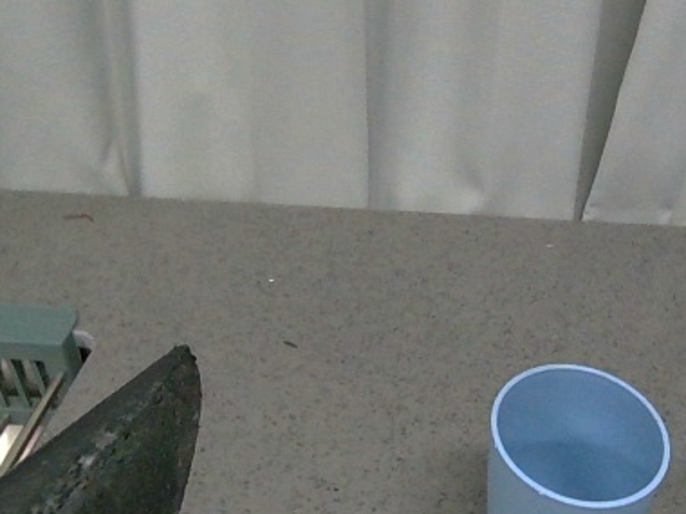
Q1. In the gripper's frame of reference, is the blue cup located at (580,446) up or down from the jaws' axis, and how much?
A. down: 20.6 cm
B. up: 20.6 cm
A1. A

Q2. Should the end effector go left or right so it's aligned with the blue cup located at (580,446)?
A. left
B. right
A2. B

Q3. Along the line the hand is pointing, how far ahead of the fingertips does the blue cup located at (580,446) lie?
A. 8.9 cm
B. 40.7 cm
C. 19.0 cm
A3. C

